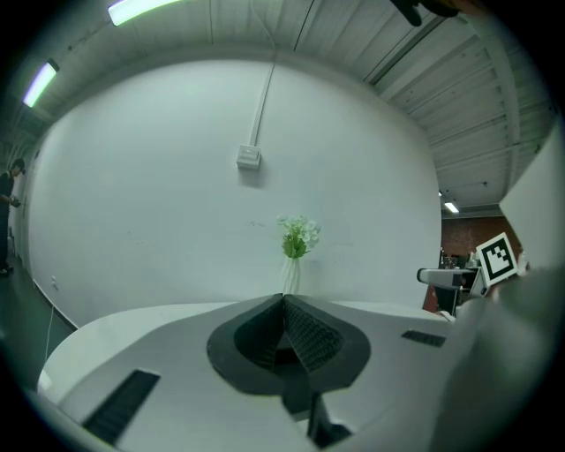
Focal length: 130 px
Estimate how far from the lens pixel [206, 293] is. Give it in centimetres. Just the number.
46.8

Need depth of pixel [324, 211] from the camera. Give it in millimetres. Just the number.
589

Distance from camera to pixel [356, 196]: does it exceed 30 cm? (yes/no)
yes

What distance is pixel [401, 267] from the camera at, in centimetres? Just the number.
70.4

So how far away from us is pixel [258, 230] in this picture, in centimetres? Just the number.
52.5

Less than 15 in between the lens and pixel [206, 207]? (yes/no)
no

